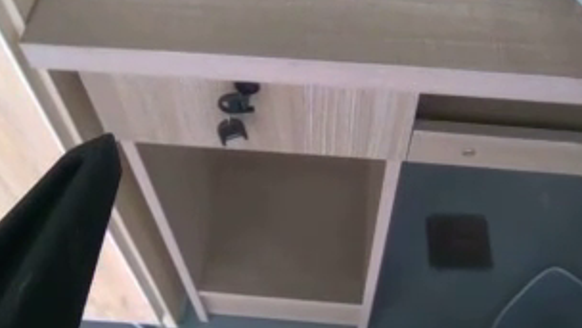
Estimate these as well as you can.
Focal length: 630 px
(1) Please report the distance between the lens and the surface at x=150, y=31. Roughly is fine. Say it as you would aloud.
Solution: twenty inches
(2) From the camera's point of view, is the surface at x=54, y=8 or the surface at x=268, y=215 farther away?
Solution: the surface at x=268, y=215
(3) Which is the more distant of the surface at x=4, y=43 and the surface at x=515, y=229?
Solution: the surface at x=515, y=229
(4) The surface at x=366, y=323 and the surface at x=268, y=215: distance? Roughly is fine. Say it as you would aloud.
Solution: ten inches
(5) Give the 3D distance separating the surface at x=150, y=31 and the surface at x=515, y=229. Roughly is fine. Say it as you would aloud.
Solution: thirty-six inches
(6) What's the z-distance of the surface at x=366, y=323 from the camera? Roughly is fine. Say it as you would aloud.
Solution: forty inches
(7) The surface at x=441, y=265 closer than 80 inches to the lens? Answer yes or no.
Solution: yes
